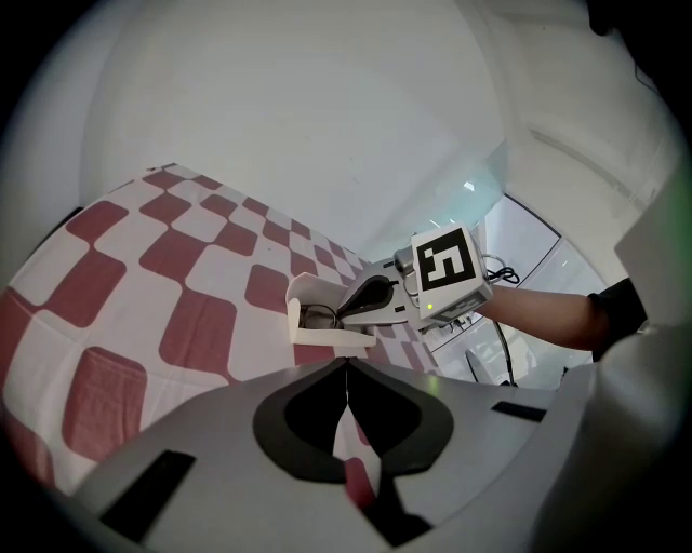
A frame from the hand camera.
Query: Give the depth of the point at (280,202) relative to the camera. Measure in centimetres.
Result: Its depth is about 90.8 centimetres.
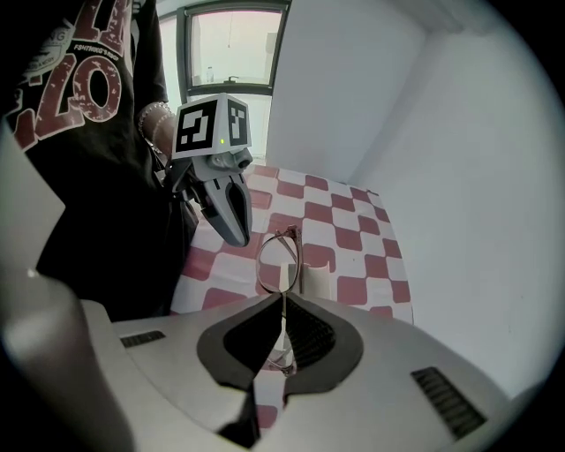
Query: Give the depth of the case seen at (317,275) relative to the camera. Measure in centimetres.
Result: Its depth is about 27.3 centimetres.
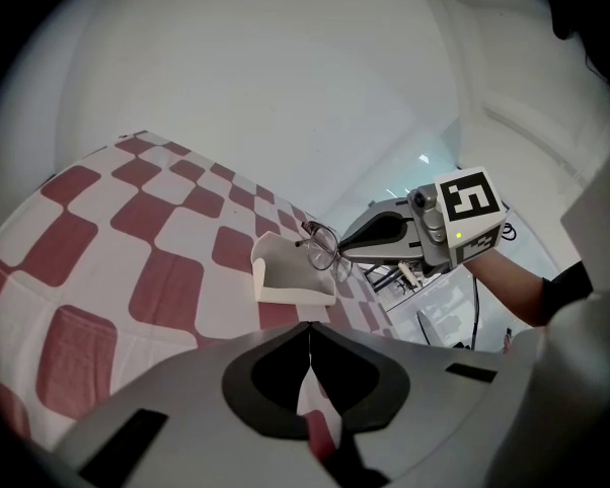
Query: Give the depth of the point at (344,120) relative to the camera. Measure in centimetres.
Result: Its depth is about 85.1 centimetres.
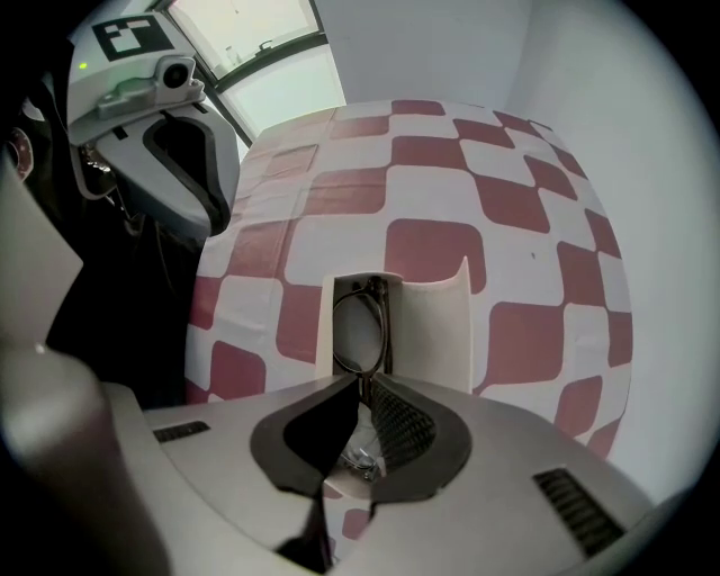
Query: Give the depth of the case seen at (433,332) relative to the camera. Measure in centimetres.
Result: Its depth is about 11.5 centimetres.
